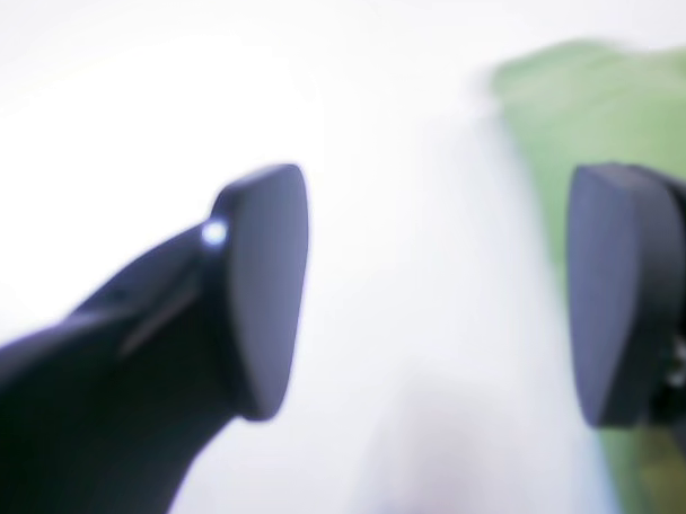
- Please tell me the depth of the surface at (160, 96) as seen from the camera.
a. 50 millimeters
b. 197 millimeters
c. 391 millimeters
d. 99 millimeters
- b
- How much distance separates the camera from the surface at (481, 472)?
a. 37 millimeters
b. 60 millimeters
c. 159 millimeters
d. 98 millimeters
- c
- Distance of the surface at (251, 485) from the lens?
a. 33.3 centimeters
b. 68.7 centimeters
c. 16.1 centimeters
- c
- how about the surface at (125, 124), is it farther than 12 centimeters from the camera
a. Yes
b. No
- a
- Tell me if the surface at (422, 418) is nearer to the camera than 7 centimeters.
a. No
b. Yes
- a
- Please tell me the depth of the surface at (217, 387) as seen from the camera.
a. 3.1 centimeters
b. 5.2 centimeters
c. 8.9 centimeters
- c
